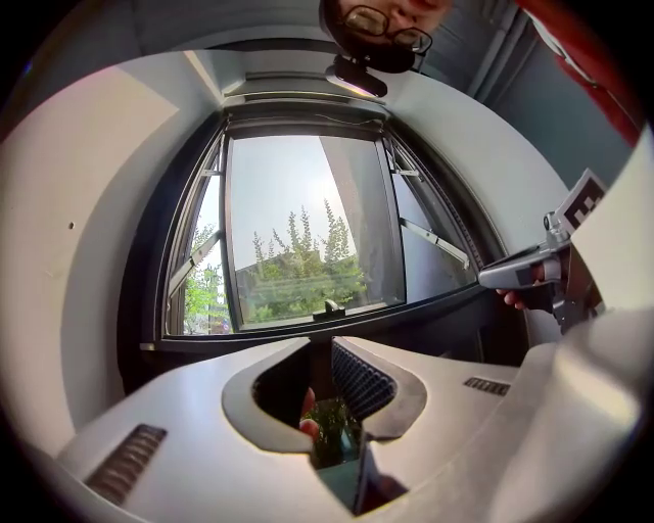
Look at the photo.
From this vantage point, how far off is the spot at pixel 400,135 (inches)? Around 19.0 inches
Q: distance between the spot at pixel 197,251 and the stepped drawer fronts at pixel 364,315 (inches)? I'd need a view that shows the stepped drawer fronts, and this one doesn't.
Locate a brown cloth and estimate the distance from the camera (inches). I can't find the brown cloth in this picture.
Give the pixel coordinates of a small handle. 329,305
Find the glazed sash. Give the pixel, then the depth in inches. 308,216, 22.1 inches
